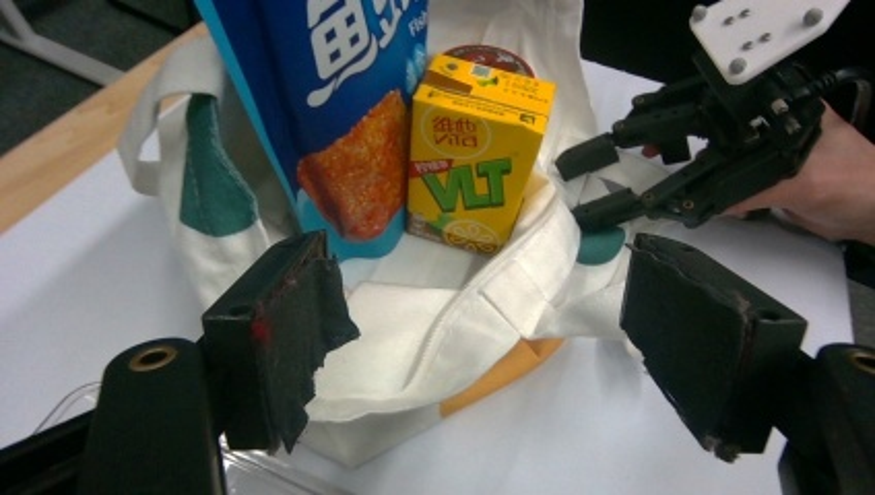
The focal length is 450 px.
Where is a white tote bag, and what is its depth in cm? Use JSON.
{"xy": [444, 320], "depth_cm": 19.9}
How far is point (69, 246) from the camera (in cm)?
27.0
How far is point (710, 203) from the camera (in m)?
0.244
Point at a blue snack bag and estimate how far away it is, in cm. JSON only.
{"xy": [310, 83], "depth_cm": 16.1}
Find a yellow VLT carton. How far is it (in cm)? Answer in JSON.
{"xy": [475, 155], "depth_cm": 22.3}
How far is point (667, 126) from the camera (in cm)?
28.0
